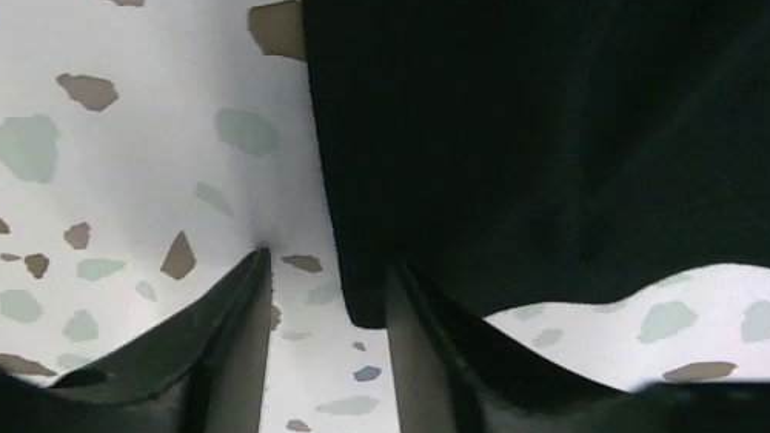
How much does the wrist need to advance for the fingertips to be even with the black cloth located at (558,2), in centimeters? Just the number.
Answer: 0.9
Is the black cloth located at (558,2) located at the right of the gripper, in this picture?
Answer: yes
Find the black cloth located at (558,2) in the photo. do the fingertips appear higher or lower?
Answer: lower
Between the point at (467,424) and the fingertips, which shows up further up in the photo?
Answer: the fingertips
